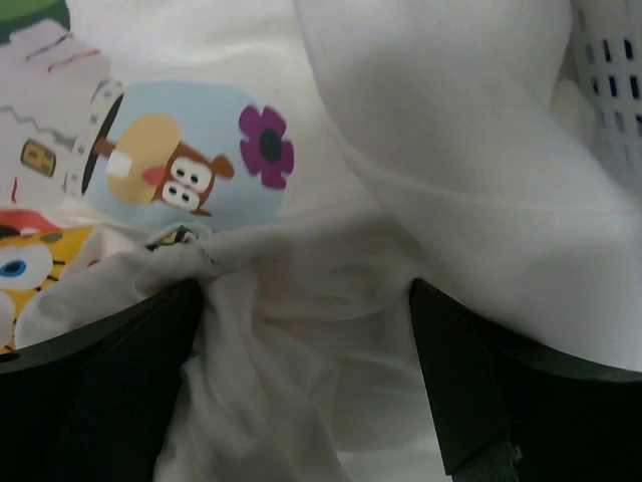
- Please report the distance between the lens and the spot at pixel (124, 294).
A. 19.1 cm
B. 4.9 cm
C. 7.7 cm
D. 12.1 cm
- D.
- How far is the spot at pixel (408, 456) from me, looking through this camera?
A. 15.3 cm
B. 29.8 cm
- A.
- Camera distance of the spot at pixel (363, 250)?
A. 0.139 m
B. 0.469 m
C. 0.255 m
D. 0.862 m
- A.
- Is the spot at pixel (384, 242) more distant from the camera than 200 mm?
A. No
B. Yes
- A.
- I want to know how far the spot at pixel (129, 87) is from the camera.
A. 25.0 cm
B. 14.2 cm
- B.
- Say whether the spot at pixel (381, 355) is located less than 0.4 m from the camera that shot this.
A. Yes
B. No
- A.
